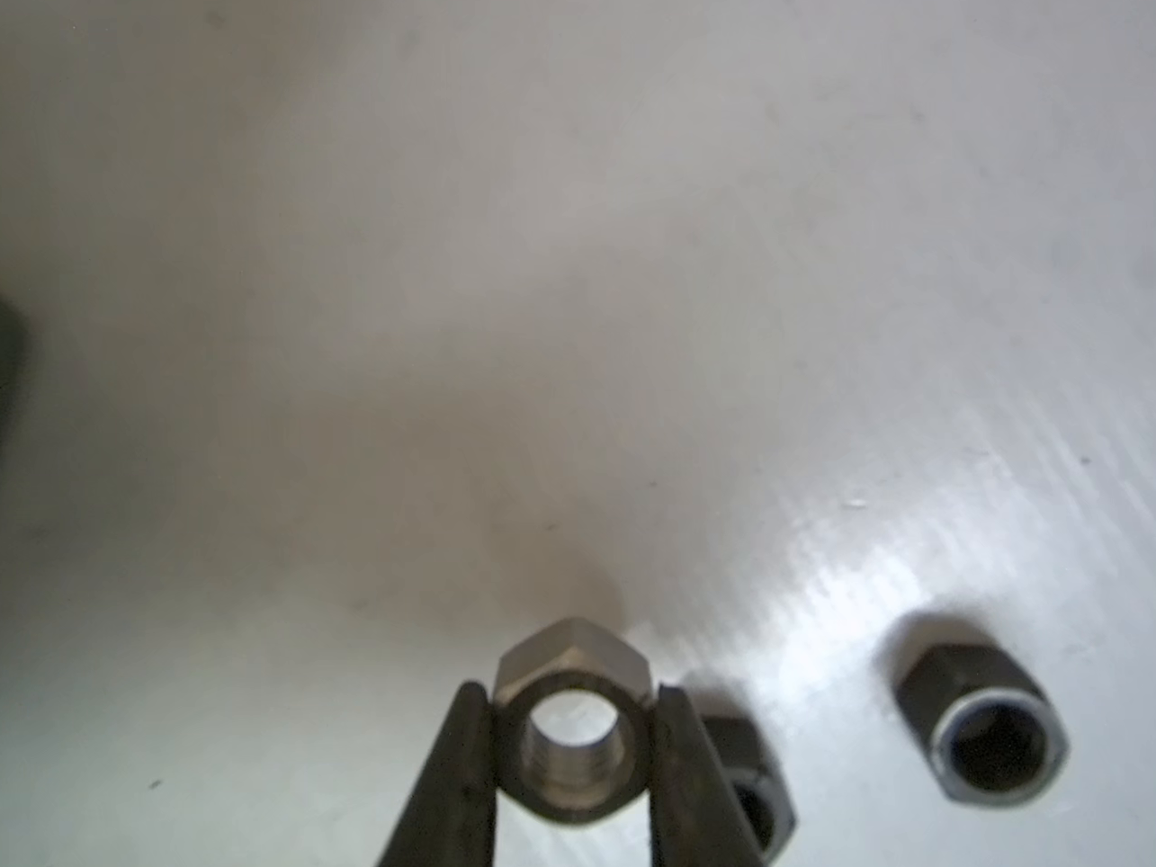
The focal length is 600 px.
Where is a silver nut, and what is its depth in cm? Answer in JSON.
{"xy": [562, 781], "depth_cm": 9.1}
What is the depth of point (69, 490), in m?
0.113
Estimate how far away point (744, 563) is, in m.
0.104
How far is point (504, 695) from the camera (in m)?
0.089
